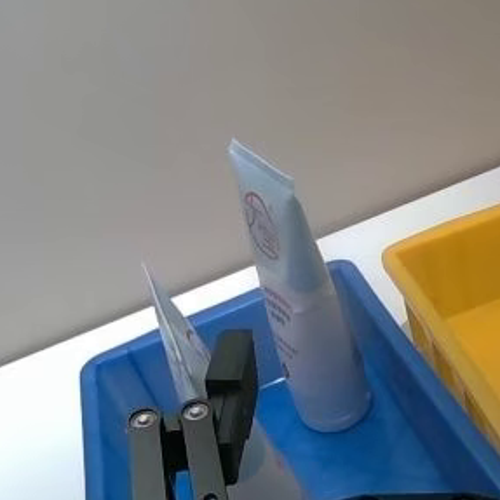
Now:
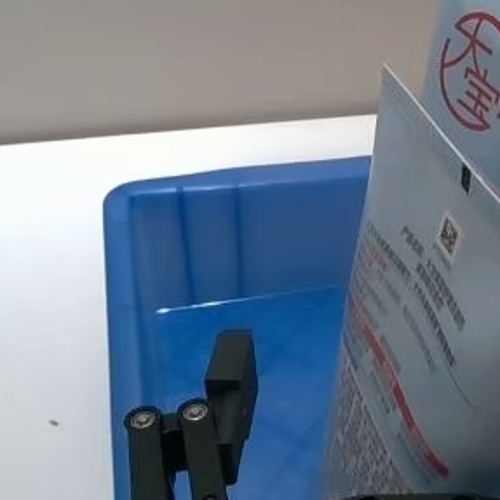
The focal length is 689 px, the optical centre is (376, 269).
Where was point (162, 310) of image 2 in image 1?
hidden
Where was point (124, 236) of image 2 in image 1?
[94, 391]
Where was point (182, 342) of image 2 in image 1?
hidden
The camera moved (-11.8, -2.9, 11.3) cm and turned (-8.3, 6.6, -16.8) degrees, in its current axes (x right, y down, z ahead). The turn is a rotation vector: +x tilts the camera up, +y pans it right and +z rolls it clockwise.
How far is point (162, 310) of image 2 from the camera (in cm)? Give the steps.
Match in image 1: hidden, so can't triangulate
Estimated depth ≈ 32.7 cm
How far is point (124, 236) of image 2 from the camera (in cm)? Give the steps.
Match in image 1: (94, 391)
Lens distortion: small
Corrected for the turn = (94, 391) rotated by (8.3, -6.6, 16.8) degrees = (-11, 193)
Disparity in x = -11 - 124 = -135 px
Pixels from centre = -11 - 376 = -387 px
Depth = (focal length * move right - pixels from centre * move ahead) / disparity = (689 * (-11.8) - (-387) * 11.3) / (-135) = (-8130.2 - (-4373.1)) / (-135) = -3757.1 / (-135) = 27.8 cm
